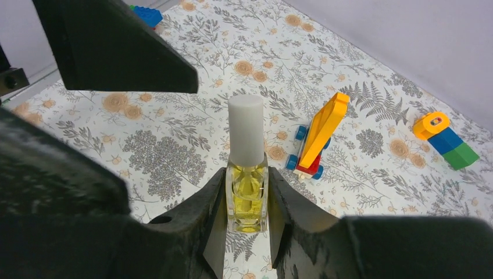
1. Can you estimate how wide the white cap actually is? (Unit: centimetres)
1.5
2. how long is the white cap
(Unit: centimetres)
3.2
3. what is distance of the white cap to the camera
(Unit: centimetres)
10.5
